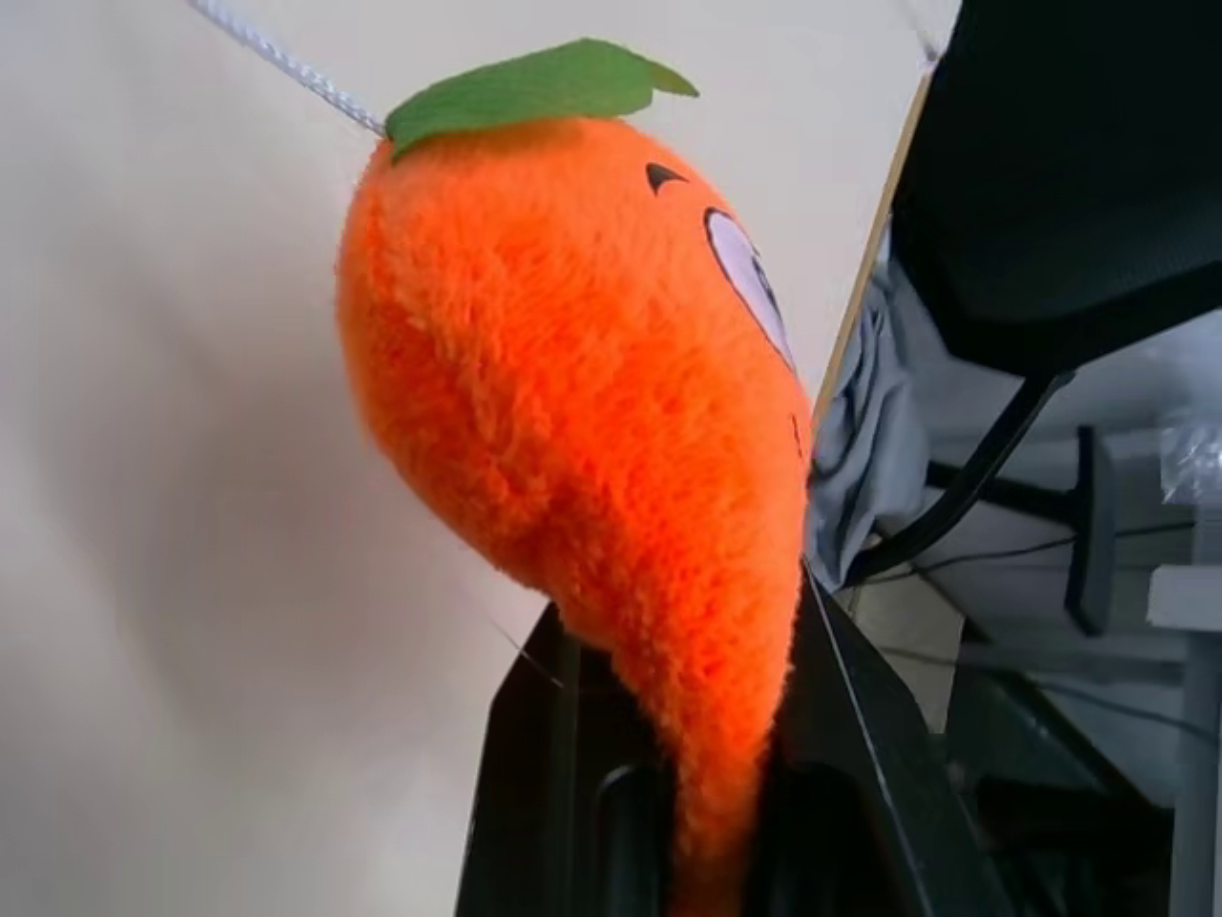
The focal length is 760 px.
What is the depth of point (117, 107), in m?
0.14
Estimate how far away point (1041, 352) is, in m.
0.86
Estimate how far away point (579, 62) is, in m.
0.08
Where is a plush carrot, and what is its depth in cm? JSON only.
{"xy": [594, 363], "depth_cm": 6.1}
